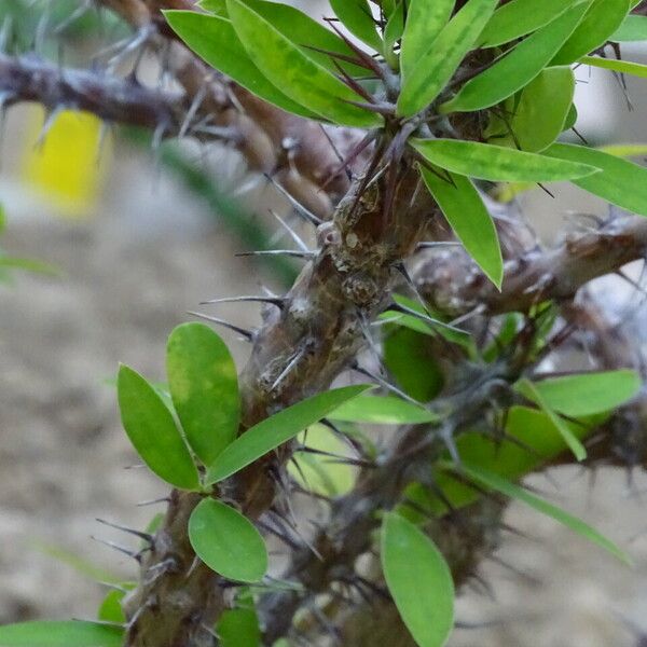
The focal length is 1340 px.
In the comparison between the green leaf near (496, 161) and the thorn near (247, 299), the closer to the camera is the green leaf.
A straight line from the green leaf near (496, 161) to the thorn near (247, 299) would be 0.082 m long.
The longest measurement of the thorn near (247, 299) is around 0.019 m.
